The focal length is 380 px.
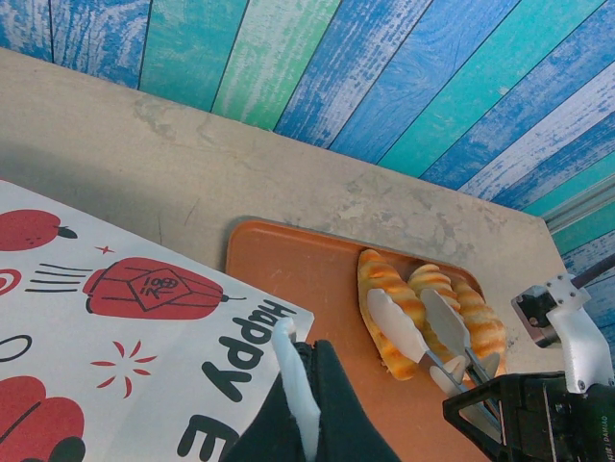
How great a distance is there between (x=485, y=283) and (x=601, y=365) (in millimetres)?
345

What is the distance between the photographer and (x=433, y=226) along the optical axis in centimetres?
59.7

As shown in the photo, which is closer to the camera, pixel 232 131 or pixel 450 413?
pixel 450 413

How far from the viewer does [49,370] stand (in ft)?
0.478

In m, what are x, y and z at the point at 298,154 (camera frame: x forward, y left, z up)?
(0.537, 0.016, 0.110)

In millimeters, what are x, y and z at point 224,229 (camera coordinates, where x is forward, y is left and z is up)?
(418, 94, 2)

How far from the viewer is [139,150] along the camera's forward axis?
419 mm

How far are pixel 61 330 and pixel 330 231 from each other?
0.357m

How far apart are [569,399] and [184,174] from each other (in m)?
0.404

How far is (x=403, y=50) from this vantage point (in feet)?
1.553

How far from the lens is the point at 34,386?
14.0cm

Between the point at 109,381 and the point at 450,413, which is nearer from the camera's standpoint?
the point at 109,381

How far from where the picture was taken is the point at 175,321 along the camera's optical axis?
18.0 cm

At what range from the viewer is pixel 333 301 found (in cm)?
43.2

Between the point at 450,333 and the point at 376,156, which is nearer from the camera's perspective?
the point at 450,333

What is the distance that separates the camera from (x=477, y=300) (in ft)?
1.611

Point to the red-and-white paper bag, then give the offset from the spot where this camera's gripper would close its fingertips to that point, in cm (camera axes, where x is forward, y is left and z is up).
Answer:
(126, 337), offset (7.1, 8.2, -1.4)

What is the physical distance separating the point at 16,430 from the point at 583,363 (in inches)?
12.02
